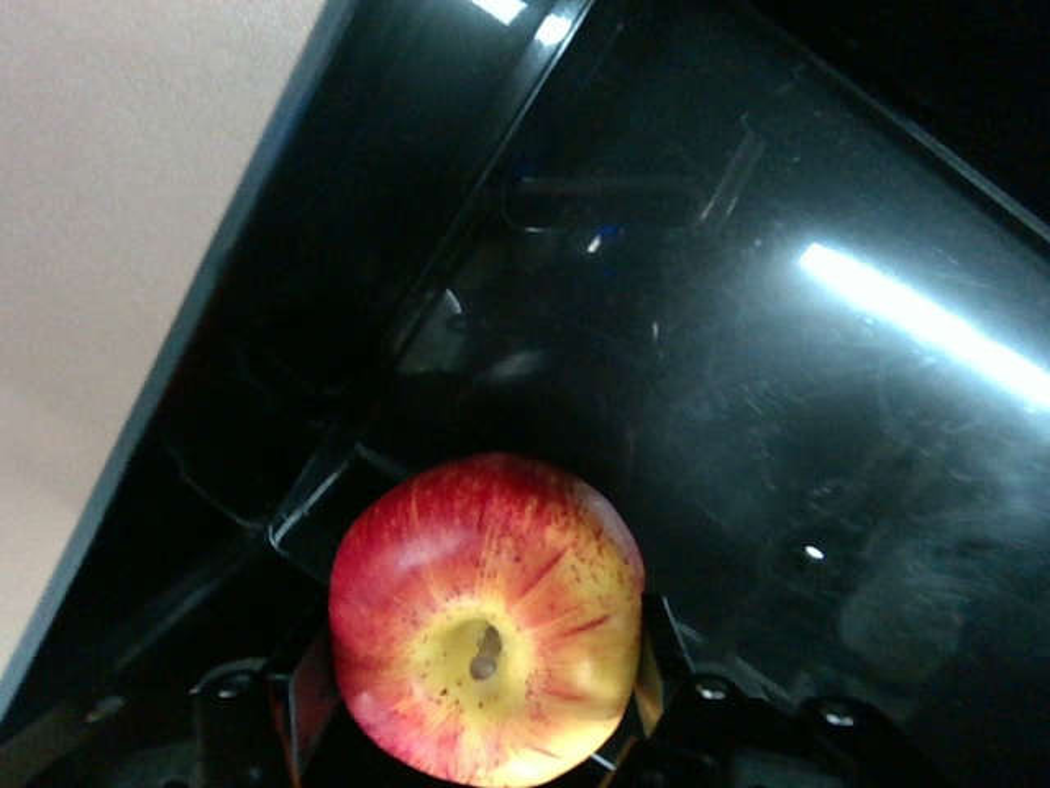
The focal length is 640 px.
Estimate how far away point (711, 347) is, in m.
0.18
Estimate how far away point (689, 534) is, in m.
0.20
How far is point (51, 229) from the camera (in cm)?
20.3
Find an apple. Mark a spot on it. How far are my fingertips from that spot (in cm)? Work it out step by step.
Where the fingertips would meet: pixel (490, 641), depth ≈ 16.4 cm
Apple: pixel (489, 578), depth ≈ 12.5 cm
Ahead = object depth - fingertip depth = 12.5 - 16.4 = -3.9 cm
Right of the fingertips ≈ 0.2 cm
Down from the fingertips ≈ -2.7 cm
Straight-line distance = √(ahead² + right² + down²) = √((-3.9)² + 0.2² + (-2.7)²) = 4.7 cm
